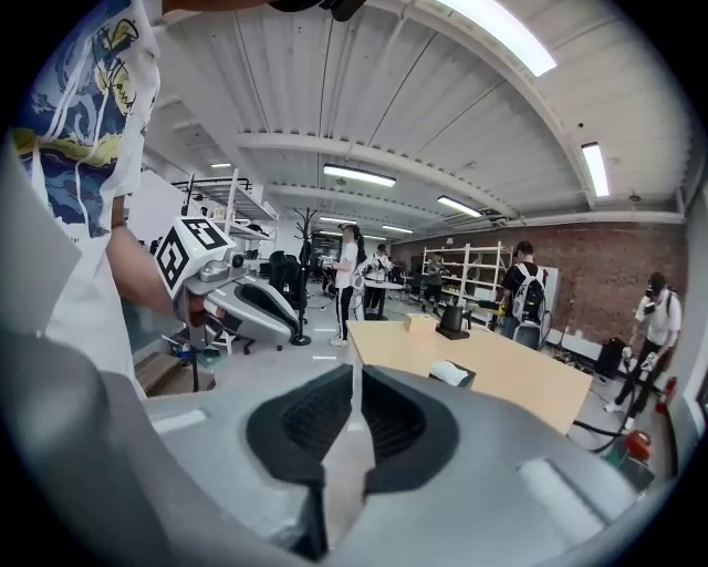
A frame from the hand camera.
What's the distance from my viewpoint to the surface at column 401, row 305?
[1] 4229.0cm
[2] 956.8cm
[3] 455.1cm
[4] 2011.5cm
3
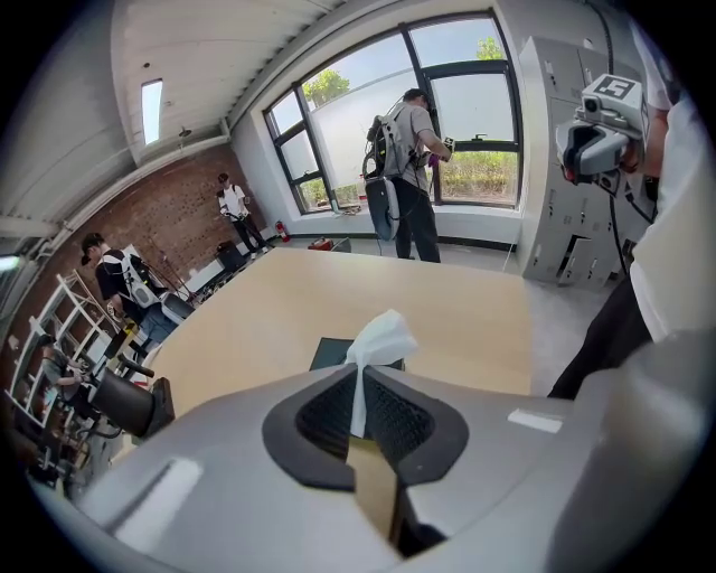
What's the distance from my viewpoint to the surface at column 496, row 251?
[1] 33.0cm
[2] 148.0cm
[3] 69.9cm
2
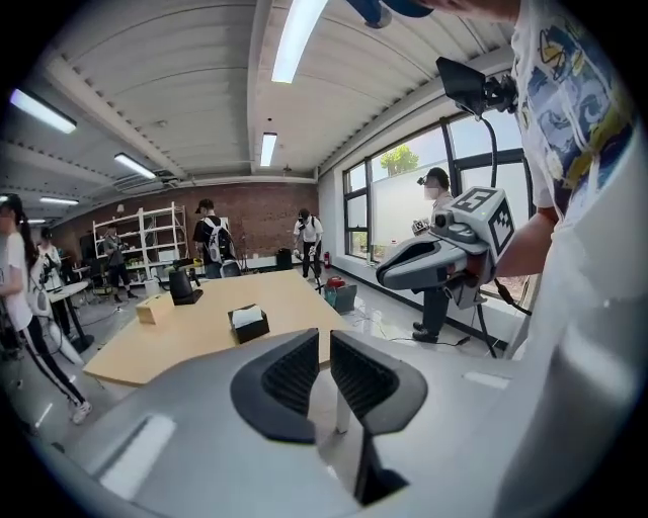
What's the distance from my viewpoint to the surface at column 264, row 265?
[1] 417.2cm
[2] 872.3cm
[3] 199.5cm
1
